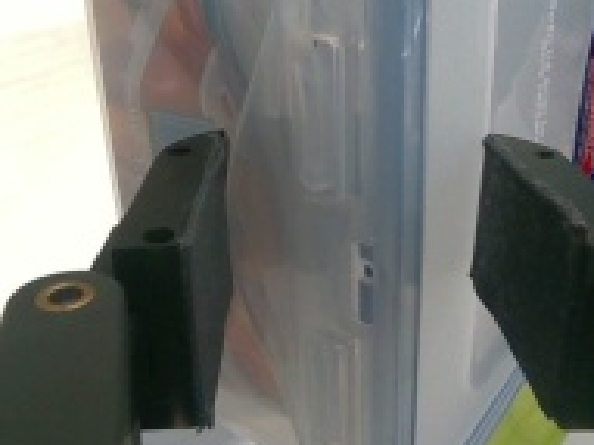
Q: Which would the camera see as farther away: the container at (430, 20) or pixel (300, 172)? Answer in a sentence.
A: Measured from the camera, the farther of the container at (430, 20) and pixel (300, 172) is pixel (300, 172).
Q: Which would the camera see as farther away: pixel (580, 141) or pixel (328, 434)? Answer in a sentence.
A: Measured from the camera, the farther of pixel (580, 141) and pixel (328, 434) is pixel (580, 141).
Q: Give me the range from the camera to pixel (172, 210). Give it in mm. Answer in a sentence.
A: From where the picture was taken, pixel (172, 210) is about 91 mm away.
Q: How far is the container at (430, 20) away from pixel (194, 384) (mm)? Answer in a sentence.
A: The actual distance between the container at (430, 20) and pixel (194, 384) is close to 63 mm.
